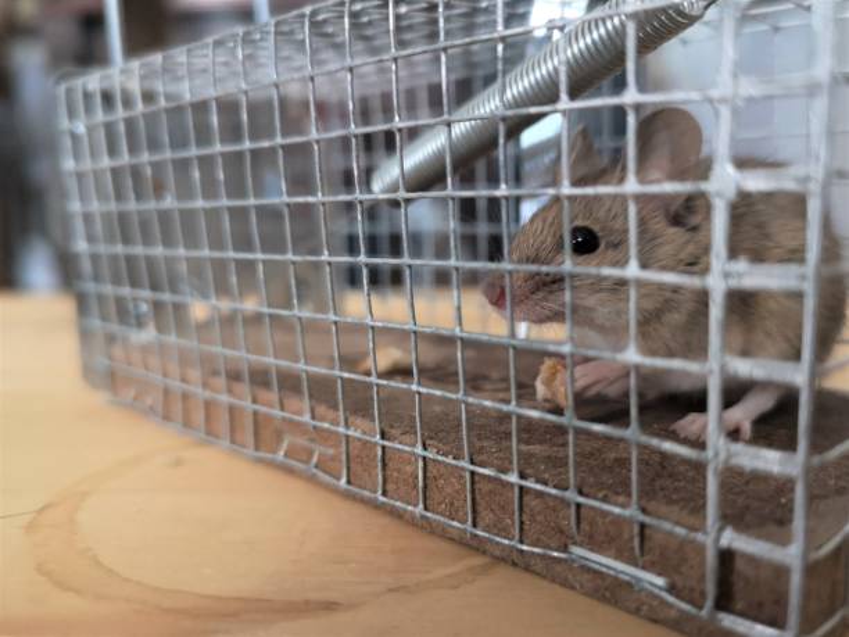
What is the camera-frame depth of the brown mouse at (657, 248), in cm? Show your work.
Edges: (551, 197), (822, 362)
True size parallel to the image plane: about 5.4 cm
Apparent size = sqrt((822 - 551)^2 + (362 - 197)^2) = 317 px
Focal length: about 610 px
Depth = focal length * true size / apparent size = 610 * 5.4 / 317 = 10.4 cm
